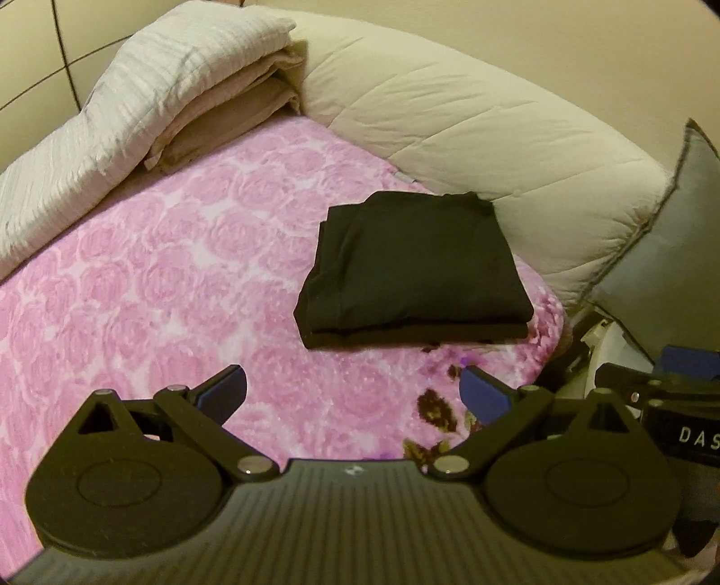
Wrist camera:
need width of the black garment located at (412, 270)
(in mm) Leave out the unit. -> 347
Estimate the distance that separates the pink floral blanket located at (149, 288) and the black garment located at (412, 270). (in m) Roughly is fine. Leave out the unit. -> 0.49
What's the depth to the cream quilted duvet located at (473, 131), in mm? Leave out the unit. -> 560
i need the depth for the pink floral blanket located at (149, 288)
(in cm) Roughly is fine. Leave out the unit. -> 55
